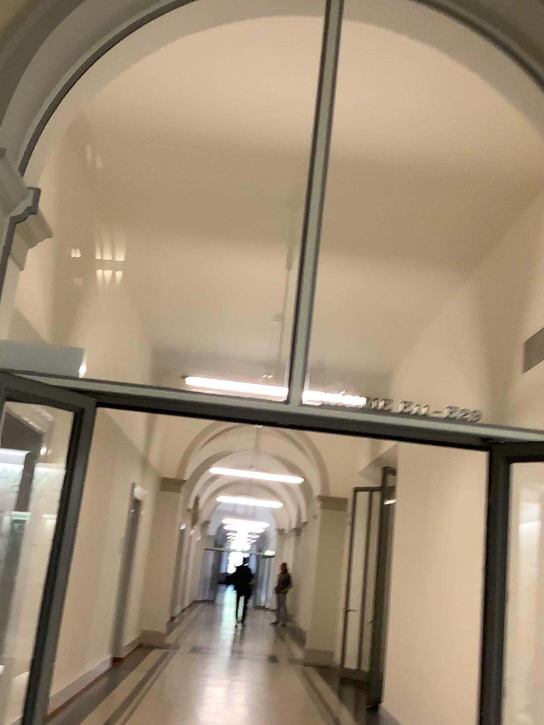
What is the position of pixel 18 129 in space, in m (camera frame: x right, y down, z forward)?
(-1.04, -0.96, 3.27)

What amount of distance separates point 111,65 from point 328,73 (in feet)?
3.40

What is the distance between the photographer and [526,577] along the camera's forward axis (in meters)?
4.46

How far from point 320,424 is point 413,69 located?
8.27 ft

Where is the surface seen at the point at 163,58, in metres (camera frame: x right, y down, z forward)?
(-0.56, -1.57, 4.14)

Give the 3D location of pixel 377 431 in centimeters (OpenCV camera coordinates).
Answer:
(43, 29, 331)

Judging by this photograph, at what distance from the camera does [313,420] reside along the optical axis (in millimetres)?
3276

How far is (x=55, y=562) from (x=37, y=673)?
406 millimetres

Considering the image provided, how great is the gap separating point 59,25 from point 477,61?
1.98 metres

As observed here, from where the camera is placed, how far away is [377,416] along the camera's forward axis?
10.8ft

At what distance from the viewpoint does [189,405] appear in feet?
10.3

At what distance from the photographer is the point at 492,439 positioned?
3198 mm

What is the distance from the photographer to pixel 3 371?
290cm

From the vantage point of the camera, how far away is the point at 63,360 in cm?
339

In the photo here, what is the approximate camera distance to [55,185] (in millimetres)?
3755

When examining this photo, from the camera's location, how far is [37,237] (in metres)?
3.73
